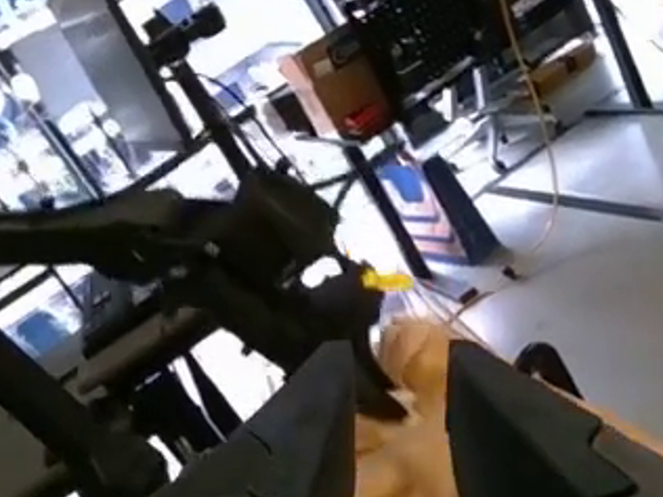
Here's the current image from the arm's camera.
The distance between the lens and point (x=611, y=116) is 3.4 metres.
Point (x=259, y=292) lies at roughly 0.5 metres from the camera.
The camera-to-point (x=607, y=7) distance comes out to 3.0 metres.
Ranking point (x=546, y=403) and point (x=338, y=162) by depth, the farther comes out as point (x=338, y=162).
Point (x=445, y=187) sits 2.8 metres from the camera.
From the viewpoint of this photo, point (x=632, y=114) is 3.3 metres away.
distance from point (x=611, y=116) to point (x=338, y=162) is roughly 1.5 metres
